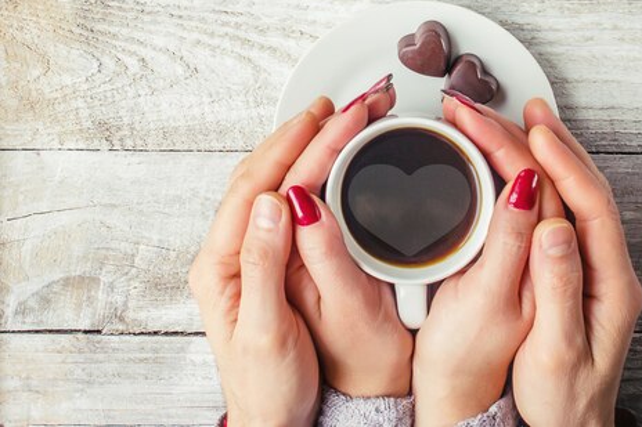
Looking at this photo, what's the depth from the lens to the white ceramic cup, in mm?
574 mm
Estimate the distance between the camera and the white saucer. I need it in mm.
639 mm
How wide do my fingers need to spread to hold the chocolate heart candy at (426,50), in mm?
26 mm
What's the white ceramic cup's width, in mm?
69 mm
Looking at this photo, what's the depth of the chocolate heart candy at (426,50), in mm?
614 mm
